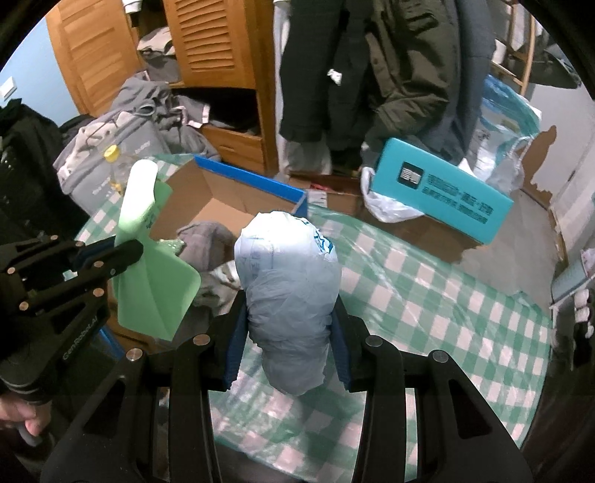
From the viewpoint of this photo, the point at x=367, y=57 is 0.367 m away.
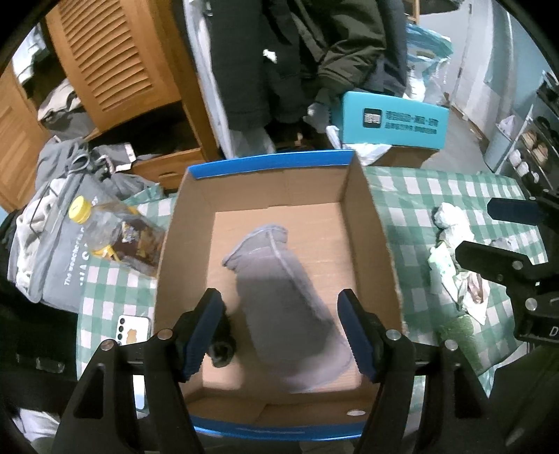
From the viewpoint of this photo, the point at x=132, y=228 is 0.224 m away.
